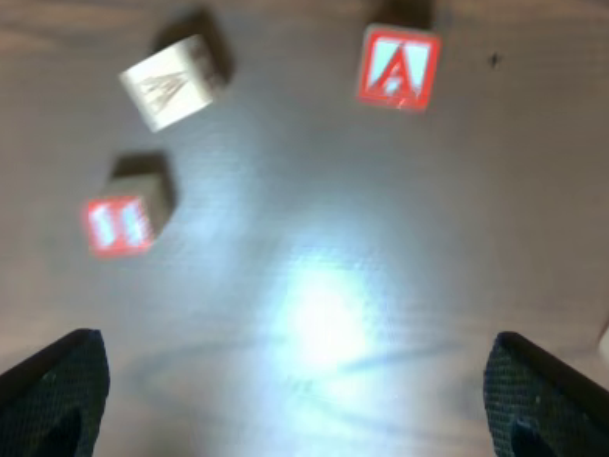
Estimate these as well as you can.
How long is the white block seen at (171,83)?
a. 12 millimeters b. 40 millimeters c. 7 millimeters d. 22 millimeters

b.

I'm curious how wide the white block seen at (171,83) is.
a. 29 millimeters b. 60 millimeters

a.

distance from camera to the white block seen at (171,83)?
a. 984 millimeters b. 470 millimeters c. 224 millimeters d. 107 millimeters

c.

